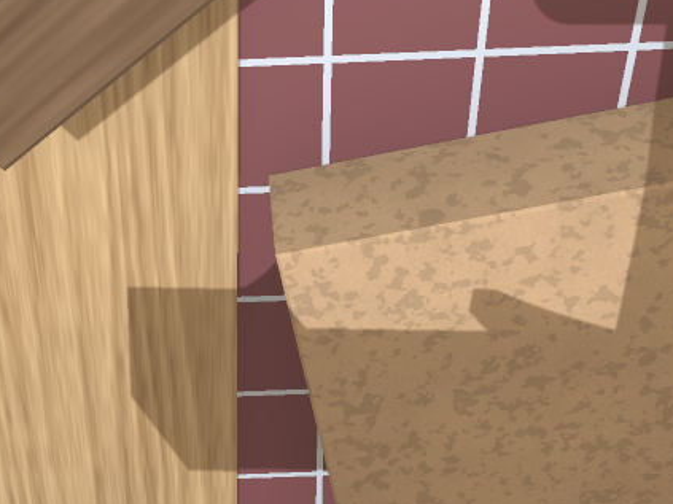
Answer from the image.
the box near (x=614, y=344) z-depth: 24.8 cm.
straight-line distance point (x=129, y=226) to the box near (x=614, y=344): 11.9 cm.
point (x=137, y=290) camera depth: 26.5 cm.
